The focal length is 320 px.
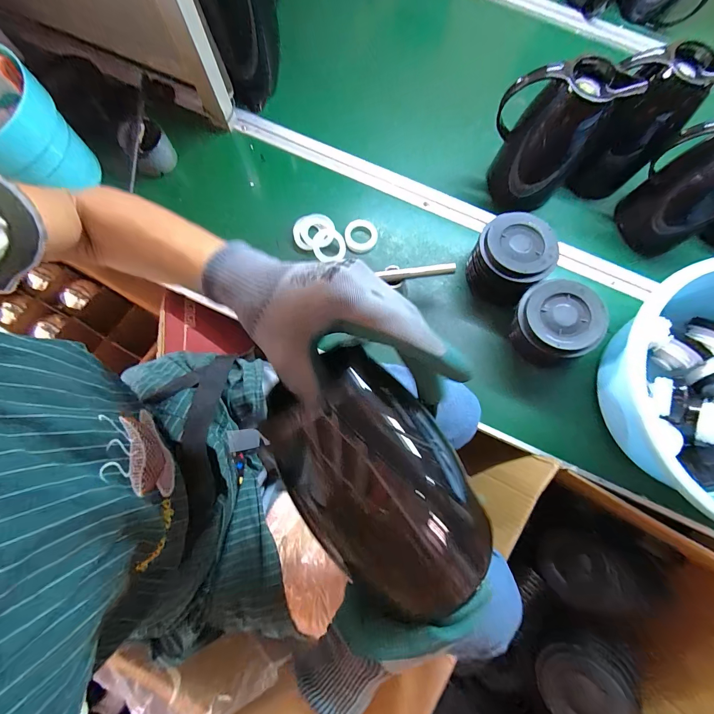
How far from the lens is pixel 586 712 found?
1.569 ft

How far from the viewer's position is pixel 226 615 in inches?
16.02

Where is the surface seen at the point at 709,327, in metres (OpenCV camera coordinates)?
(0.567, -0.047, 0.523)

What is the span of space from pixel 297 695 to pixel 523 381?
0.536 metres

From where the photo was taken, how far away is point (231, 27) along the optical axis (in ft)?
1.885

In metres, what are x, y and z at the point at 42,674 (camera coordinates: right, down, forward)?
(-0.166, 0.168, 0.172)

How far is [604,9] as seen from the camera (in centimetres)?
69.4

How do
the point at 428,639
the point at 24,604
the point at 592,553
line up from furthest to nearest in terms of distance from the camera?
the point at 592,553 > the point at 428,639 > the point at 24,604

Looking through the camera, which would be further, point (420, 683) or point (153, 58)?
point (153, 58)

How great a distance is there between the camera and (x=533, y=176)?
571 mm

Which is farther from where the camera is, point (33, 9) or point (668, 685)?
point (33, 9)

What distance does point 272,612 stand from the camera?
0.396 metres

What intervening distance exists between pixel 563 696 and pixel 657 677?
8.67 inches

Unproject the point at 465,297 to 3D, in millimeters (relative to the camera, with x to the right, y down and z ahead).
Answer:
(198, -109, 592)

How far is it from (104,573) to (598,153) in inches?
33.03

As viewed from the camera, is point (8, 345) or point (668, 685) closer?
point (8, 345)

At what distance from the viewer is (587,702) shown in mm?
481

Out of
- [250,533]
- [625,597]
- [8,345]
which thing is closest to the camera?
[8,345]

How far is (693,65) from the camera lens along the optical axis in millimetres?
455

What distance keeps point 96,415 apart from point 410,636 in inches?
11.21

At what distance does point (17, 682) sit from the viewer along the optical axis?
160mm

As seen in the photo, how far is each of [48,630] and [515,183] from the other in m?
0.777

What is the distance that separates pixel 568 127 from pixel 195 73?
0.630m
